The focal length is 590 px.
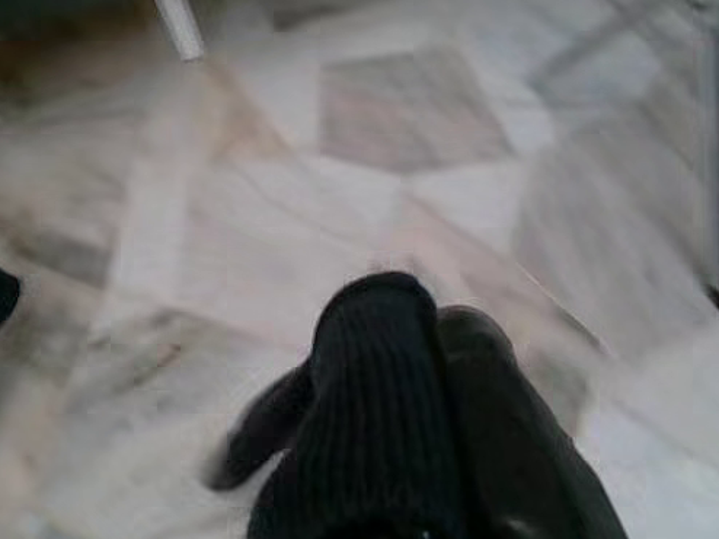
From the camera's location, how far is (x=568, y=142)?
87.8 centimetres

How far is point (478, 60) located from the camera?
38.03 inches

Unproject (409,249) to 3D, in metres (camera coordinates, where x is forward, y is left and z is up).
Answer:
(0.823, -0.069, 0.027)

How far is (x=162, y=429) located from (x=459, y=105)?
25.41 inches

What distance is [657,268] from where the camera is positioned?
77.6 centimetres

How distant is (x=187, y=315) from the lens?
0.81 metres

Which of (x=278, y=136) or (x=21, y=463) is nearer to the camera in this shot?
(x=21, y=463)

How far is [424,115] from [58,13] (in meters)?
0.56

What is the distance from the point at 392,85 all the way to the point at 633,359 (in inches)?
21.59

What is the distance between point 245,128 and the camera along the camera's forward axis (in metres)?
0.95

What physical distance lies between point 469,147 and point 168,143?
48.7 cm

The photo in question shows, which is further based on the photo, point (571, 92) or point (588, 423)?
point (571, 92)

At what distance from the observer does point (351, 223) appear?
2.791ft

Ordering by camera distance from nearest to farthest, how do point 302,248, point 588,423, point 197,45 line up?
1. point 588,423
2. point 302,248
3. point 197,45

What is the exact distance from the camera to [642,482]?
65.3 centimetres

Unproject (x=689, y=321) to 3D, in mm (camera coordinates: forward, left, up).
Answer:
(737, -401, -64)

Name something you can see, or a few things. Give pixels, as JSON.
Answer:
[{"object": "black knitted garment", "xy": [364, 429]}]

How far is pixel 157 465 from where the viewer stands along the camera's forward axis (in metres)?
0.71
